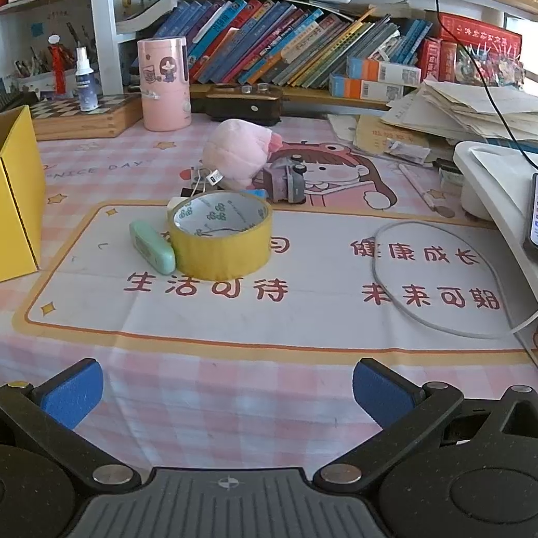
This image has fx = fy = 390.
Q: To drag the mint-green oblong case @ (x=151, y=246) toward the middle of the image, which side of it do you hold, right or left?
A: Right.
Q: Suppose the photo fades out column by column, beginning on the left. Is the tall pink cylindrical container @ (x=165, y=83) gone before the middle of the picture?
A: Yes.
